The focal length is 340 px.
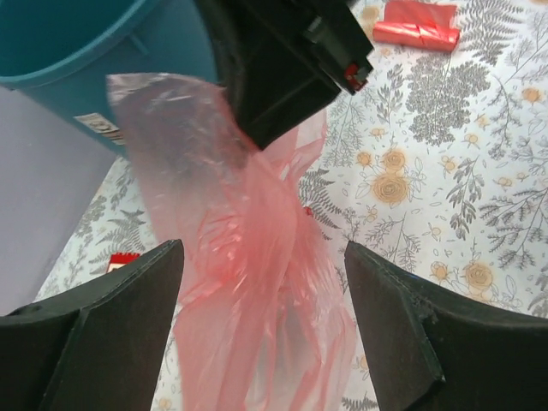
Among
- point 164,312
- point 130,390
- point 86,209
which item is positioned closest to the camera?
point 130,390

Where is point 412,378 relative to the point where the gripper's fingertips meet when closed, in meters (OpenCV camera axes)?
(0.037, 0.024, -0.068)

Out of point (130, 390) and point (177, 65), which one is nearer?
point (130, 390)

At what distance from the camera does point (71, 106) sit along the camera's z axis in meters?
0.326

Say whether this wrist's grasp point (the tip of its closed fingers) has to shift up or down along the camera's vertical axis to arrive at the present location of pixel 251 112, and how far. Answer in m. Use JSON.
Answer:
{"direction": "up", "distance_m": 0.071}

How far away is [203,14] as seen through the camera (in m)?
0.156

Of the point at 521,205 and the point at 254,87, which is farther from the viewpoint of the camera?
the point at 521,205

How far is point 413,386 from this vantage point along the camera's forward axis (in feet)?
0.265

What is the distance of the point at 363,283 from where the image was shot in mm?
121

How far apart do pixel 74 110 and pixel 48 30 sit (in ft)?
0.551

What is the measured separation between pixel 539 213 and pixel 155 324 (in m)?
0.431

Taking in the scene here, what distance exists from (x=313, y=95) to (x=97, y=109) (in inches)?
9.59

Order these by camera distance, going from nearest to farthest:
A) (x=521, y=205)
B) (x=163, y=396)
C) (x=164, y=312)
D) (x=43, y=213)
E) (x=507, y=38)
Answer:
(x=164, y=312) → (x=521, y=205) → (x=163, y=396) → (x=507, y=38) → (x=43, y=213)

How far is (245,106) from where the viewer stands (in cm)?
18.1

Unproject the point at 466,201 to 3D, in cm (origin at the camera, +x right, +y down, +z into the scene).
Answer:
(23.9, -0.8, 40.1)

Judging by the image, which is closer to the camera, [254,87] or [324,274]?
[254,87]

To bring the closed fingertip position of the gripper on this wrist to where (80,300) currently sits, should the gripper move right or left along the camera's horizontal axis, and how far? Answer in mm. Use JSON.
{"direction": "left", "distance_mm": 43}

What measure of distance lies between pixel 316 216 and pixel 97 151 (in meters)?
0.410

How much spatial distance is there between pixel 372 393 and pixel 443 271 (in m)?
0.156

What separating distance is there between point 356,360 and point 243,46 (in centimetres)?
34.9

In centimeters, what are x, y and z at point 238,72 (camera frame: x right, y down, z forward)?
(-1.4, -6.6, 16.2)

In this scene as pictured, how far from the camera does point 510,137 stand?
0.413 meters

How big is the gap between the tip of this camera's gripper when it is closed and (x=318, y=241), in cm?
29.5

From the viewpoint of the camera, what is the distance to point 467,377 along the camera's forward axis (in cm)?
6.1

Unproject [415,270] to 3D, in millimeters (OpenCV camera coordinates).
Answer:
(173, 72, 390)

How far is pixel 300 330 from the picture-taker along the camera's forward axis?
0.392 meters

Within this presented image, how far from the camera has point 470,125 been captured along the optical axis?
1.422 feet
